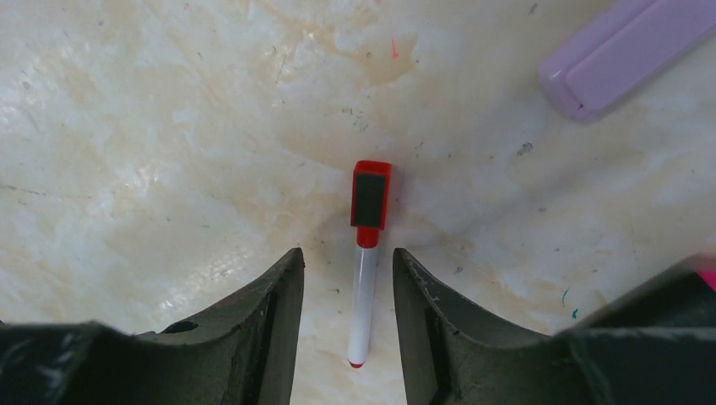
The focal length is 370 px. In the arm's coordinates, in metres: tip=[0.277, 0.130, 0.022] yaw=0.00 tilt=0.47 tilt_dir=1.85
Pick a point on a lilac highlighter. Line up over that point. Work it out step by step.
Lilac highlighter: pixel (645, 31)
Going straight down, the gripper lands at: (351, 243)
Error right in the picture ≈ 0.081 m
Error up in the picture ≈ 0.083 m
Picture right, in the arm's axes = (cos(yaw), sin(yaw)) = (cos(0.00), sin(0.00)) = (1.000, 0.000)
Picture up, in the arm's axes = (-sin(yaw), cos(yaw)) = (0.000, 1.000)
Move = error right × picture right + error up × picture up = 0.081 × (1.000, 0.000) + 0.083 × (0.000, 1.000) = (0.081, 0.083) m
Target = tip + move = (0.277, 0.130) + (0.081, 0.083) = (0.358, 0.213) m
Length of the move = √(0.081² + 0.083²) = 0.116 m
Lined up already (within 0.02 m)? 0.116 ≥ 0.02, so no
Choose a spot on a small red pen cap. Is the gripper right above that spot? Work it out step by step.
Small red pen cap: pixel (371, 172)
Going straight down, the gripper lands at: (351, 243)
Error right in the picture ≈ 0.009 m
Error up in the picture ≈ 0.037 m
Picture right, in the arm's axes = (cos(yaw), sin(yaw)) = (cos(0.00), sin(0.00)) = (1.000, 0.000)
Picture up, in the arm's axes = (-sin(yaw), cos(yaw)) = (0.000, 1.000)
Move = error right × picture right + error up × picture up = 0.009 × (1.000, 0.000) + 0.037 × (0.000, 1.000) = (0.009, 0.037) m
Target = tip + move = (0.277, 0.130) + (0.009, 0.037) = (0.286, 0.167) m
Length of the move = √(0.009² + 0.037²) = 0.038 m
Lined up (within 0.02 m)? 0.038 ≥ 0.02, so no
